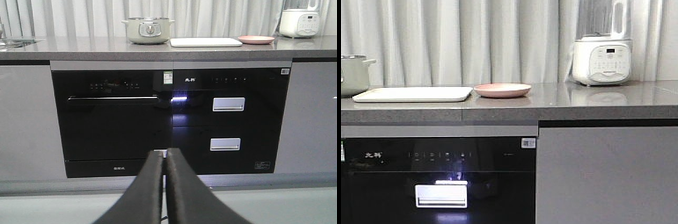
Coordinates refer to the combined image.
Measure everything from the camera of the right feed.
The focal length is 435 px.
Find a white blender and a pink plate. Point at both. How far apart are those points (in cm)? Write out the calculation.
White blender: at (604, 38), depth ≈ 162.3 cm
Pink plate: at (502, 90), depth ≈ 152.6 cm
Gap across the image ≈ 43.7 cm
Depth gap = 162.3 − 152.6 = 9.7 cm
Total distance = √(gap across the image² + depth gap²) = √(43.7² + 9.7²) = 44.8 cm
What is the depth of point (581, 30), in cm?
175.8
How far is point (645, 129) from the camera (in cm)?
126.0
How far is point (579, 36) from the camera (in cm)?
176.5
